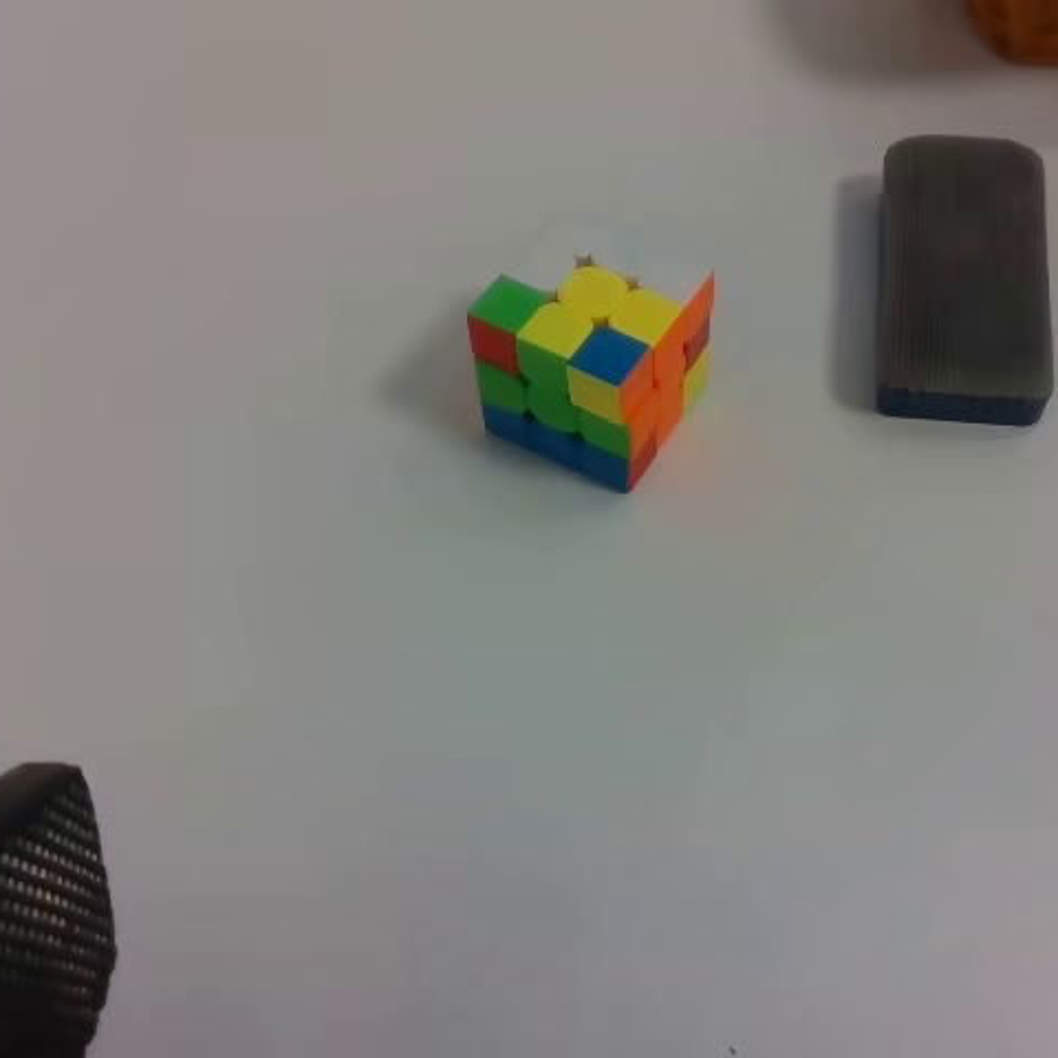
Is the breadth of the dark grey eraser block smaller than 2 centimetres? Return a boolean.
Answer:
False
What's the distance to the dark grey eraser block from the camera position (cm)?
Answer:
31.8
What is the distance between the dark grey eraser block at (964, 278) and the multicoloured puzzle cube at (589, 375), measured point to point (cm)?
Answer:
10.5
